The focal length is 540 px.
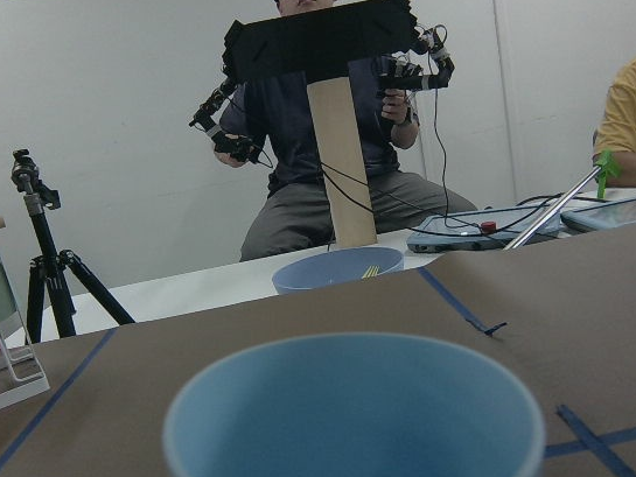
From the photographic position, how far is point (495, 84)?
2.548 m

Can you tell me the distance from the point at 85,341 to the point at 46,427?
0.215 m

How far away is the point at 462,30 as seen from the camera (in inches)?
97.74

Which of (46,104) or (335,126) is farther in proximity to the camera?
(46,104)

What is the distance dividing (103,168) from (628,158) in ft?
6.671

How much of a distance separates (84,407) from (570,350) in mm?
412

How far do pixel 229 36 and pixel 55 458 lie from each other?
1.001 m

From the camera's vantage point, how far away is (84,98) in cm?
236.2

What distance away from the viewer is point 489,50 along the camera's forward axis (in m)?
2.516

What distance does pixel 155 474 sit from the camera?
1.176 ft

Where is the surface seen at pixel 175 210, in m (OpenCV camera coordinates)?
(-0.656, -0.129, 2.491)

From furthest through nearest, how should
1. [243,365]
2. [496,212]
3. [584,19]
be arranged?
[584,19] > [496,212] > [243,365]

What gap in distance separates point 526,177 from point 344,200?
5.526 feet

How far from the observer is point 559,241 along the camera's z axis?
691 millimetres

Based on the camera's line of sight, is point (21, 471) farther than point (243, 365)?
Yes

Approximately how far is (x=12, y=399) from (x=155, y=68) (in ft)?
6.918

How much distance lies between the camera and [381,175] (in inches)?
65.11

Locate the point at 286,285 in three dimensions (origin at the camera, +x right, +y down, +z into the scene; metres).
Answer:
(-0.047, 0.070, 0.810)

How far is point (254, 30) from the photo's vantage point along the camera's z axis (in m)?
1.183

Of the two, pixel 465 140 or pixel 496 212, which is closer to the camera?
pixel 496 212

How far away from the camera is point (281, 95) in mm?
1686

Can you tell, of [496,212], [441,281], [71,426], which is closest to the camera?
[71,426]

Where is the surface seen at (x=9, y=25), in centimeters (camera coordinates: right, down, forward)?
(-130.6, -90.6, 228.5)
